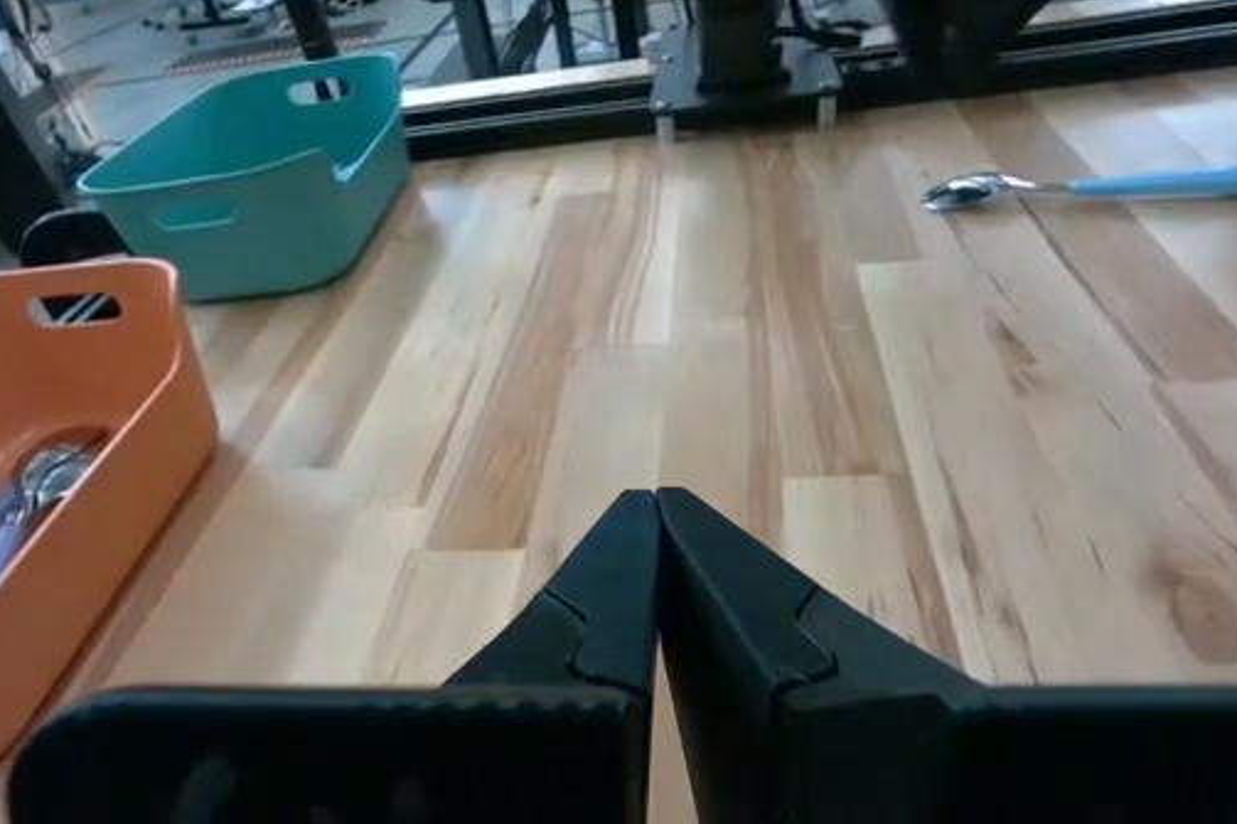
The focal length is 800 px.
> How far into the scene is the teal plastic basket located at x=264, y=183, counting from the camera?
40.8 centimeters
